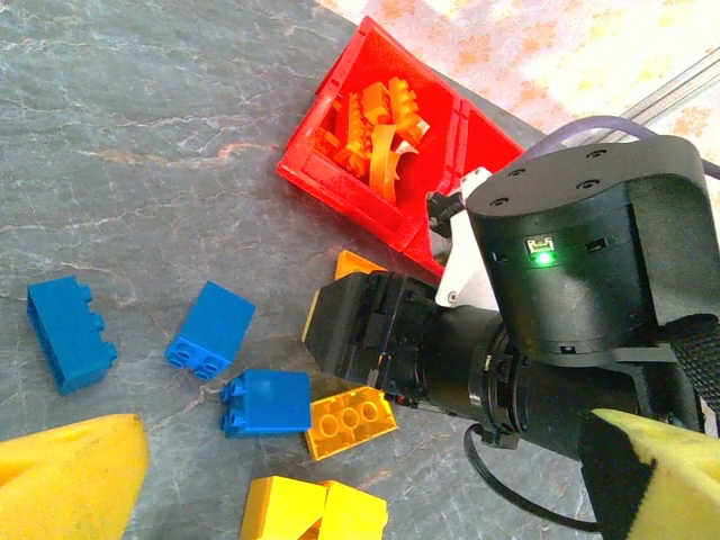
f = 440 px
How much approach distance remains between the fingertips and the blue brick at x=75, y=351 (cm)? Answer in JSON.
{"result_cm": 9.1}
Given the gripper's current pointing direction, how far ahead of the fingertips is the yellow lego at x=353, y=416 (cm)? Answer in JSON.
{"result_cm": 14.1}
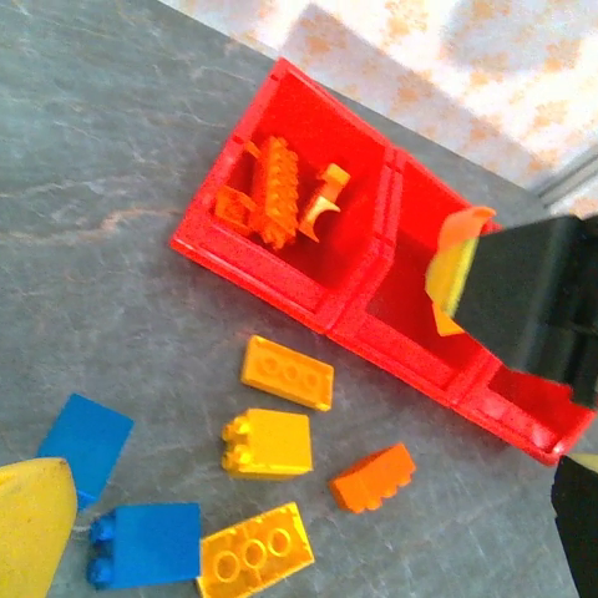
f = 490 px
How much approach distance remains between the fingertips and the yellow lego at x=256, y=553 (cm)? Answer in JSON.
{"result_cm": 9.8}
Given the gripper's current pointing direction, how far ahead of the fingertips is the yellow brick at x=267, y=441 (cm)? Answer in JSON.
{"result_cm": 13.9}
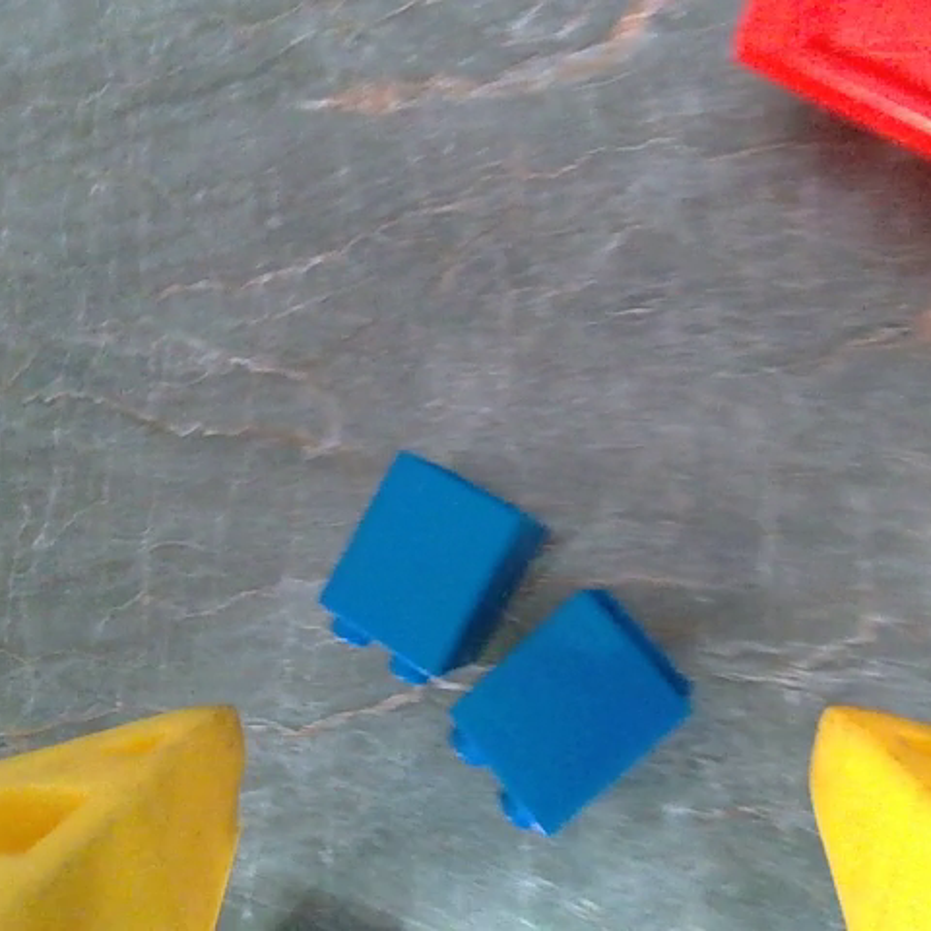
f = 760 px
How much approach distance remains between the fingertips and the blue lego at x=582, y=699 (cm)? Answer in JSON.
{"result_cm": 4.5}
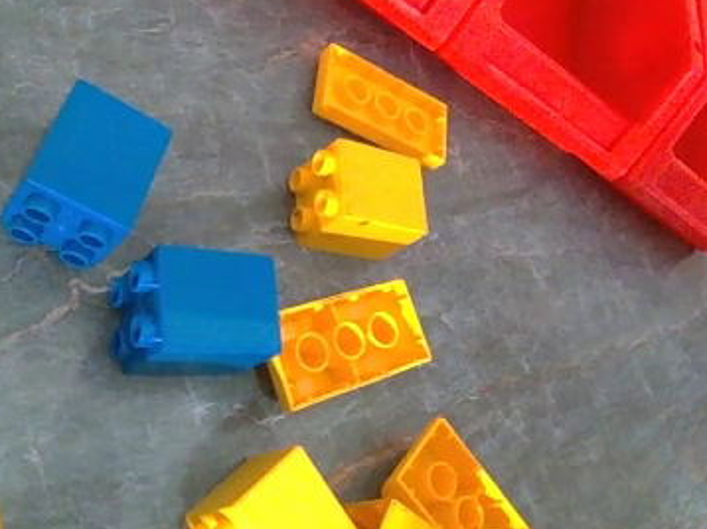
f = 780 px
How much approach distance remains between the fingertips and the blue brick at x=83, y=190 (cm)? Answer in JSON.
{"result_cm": 12.8}
